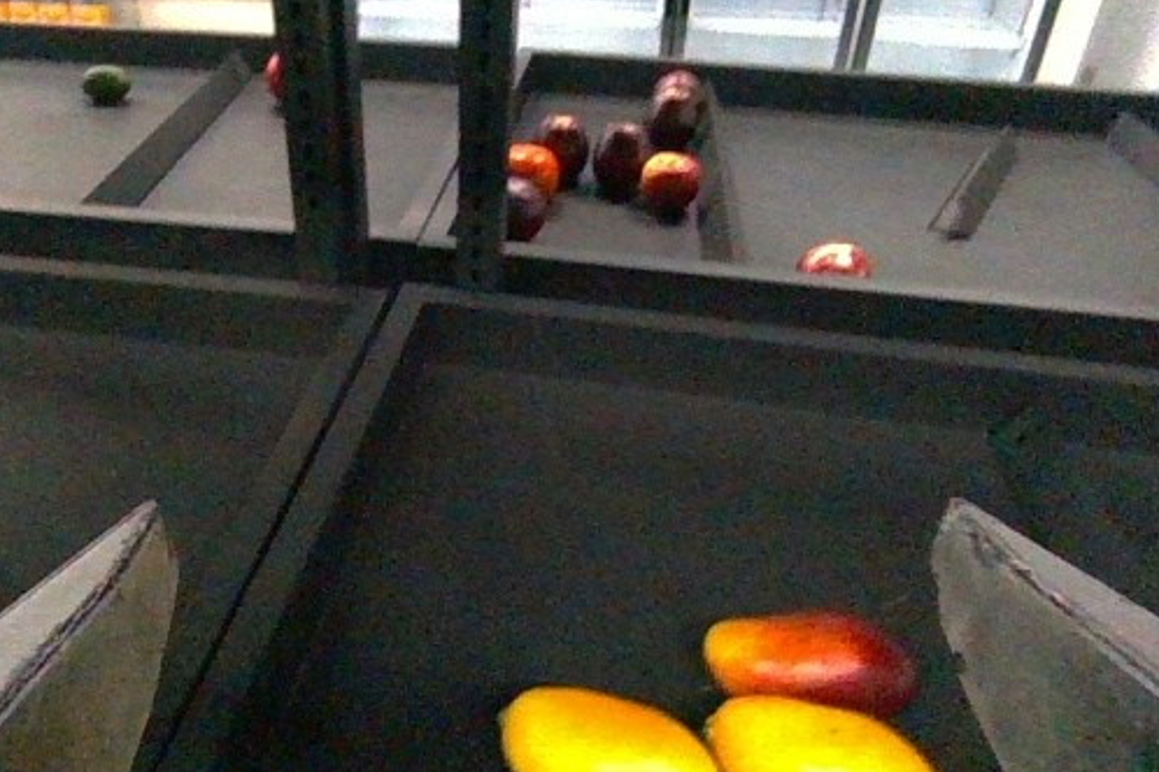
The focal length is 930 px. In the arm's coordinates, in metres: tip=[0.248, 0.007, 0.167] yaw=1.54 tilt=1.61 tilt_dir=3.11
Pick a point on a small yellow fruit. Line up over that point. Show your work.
Small yellow fruit: at (599, 756)
Spot straight below the gripper: below the picture
Error right in the picture ≈ 0.056 m
Error up in the picture ≈ 0.244 m
Picture right, in the arm's axes = (cos(yaw), sin(yaw)) = (cos(1.54), sin(1.54)) = (0.031, 1.000)
Picture up, in the arm's axes = (-sin(yaw), cos(yaw)) = (-1.000, 0.031)
Move = error right × picture right + error up × picture up = 0.056 × (0.031, 1.000) + 0.244 × (-1.000, 0.031) = (-0.242, 0.064) m
New position = tip + move = (0.248, 0.007) + (-0.242, 0.064) = (0.006, 0.071) m
Length of the move = √((-0.242)² + 0.064²) = 0.250 m
Lined up to begin with (within 0.02 m)? 0.250 ≥ 0.02, so no
